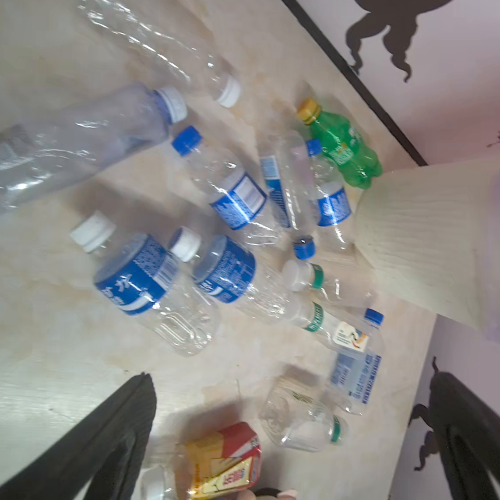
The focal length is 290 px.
Horizontally speaking, is the green plastic bottle @ (347, 151) between the white cap @ (96, 229) and the left edge of the image?
A) no
B) yes
Answer: A
Suppose the image is mirrored top-to-bottom; is the green plastic bottle @ (347, 151) then positioned higher in it than the white cap @ (96, 229)?
A) no
B) yes
Answer: A
After mirroring the image left-to-right, which would appear higher, the green plastic bottle @ (347, 151) or the white cap @ (96, 229)?
A) the white cap
B) the green plastic bottle
Answer: B
If the photo were cut along a vertical line running between the white cap @ (96, 229) and the green plastic bottle @ (347, 151), which piece would hold the white cap @ (96, 229), the left or right one?
A) left
B) right
Answer: A
Pulled directly away from the camera, would the white cap @ (96, 229) lead the way ahead of the green plastic bottle @ (347, 151)?
A) no
B) yes
Answer: A
